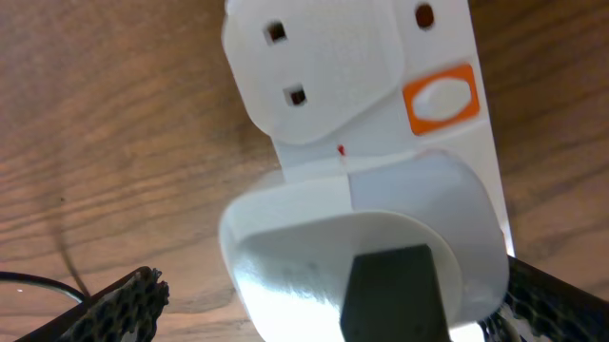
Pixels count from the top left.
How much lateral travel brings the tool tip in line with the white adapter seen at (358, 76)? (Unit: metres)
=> Roughly 0.016 m right for the white adapter seen at (358, 76).
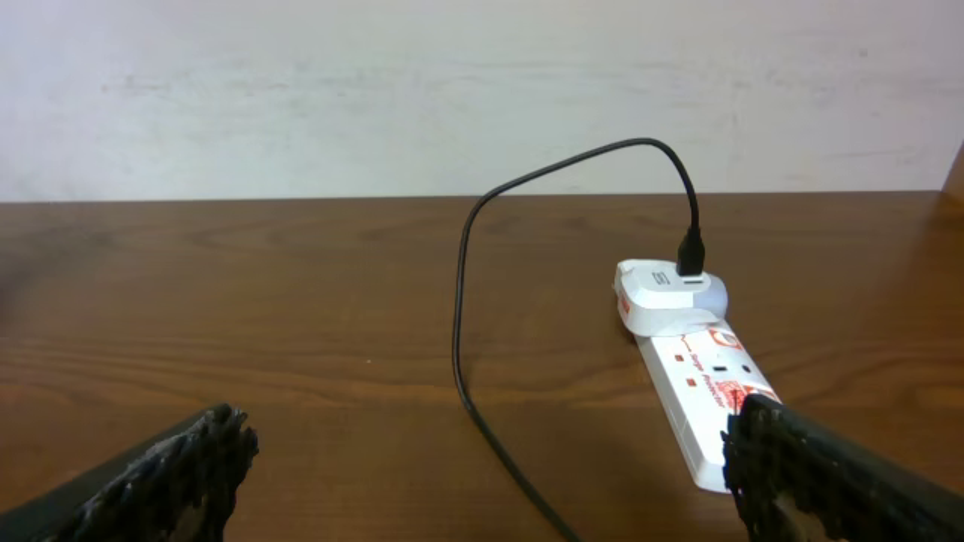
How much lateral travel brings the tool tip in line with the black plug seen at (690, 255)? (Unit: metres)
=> Roughly 0.146 m right for the black plug seen at (690, 255).
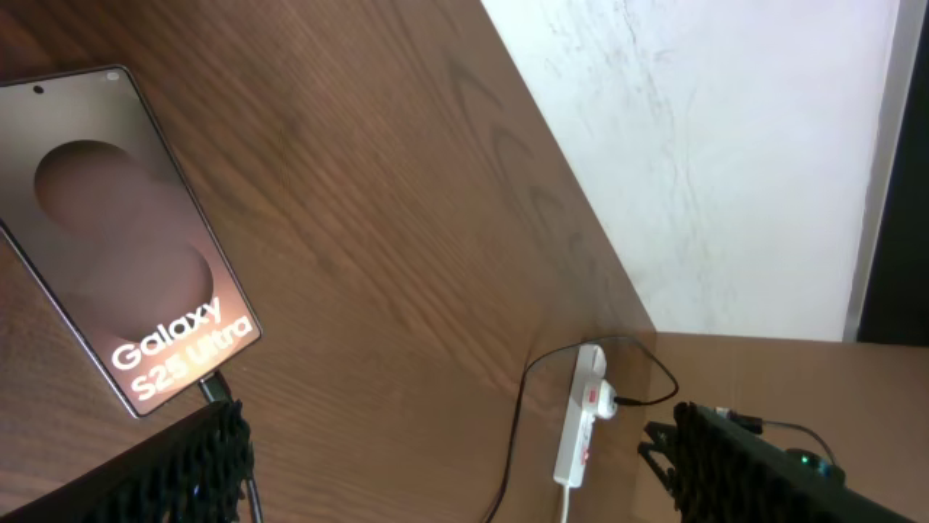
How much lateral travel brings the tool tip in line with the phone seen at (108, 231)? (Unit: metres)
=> Roughly 0.173 m left for the phone seen at (108, 231).
